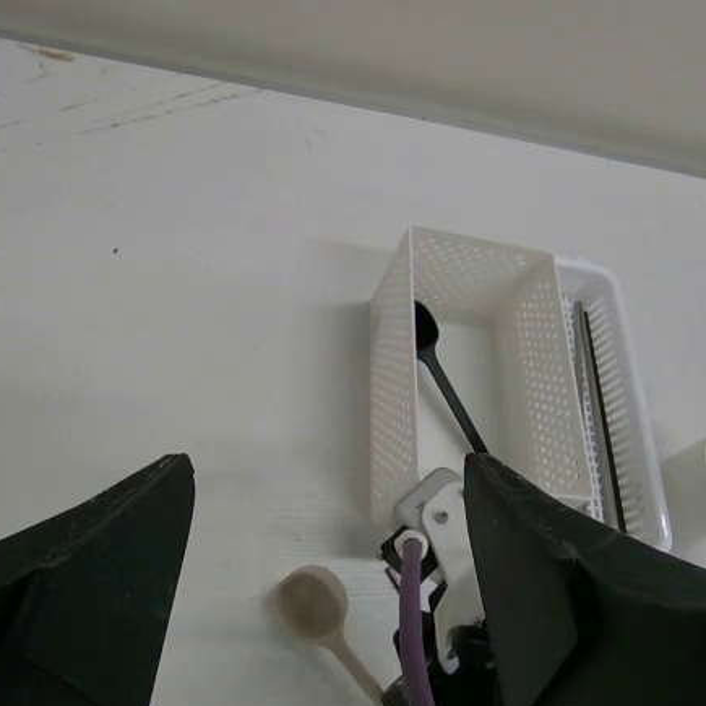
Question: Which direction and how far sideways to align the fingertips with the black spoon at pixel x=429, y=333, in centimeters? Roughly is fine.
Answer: It comes to 7 cm right.

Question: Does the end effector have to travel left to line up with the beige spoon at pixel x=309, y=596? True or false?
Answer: true

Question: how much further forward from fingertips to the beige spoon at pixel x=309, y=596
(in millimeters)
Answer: Around 82 mm to go.

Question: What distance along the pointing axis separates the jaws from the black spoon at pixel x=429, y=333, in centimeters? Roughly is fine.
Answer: Something like 28 cm.

